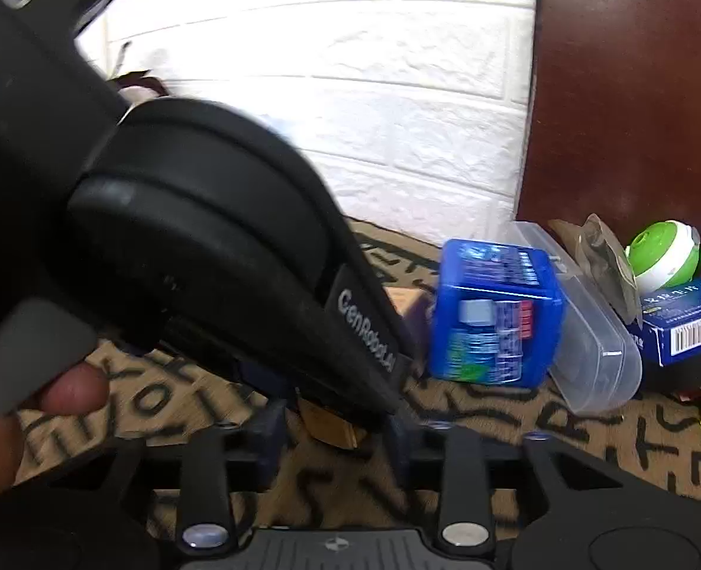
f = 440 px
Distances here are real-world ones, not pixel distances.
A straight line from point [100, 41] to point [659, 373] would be 88 centimeters long.
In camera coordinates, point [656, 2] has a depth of 20 centimeters.
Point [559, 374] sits 21 centimeters from the camera.
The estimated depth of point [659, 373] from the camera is 19 centimeters.
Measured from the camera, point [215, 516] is 6 centimeters away.
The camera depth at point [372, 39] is 36 centimeters.
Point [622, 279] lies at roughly 19 centimeters from the camera.
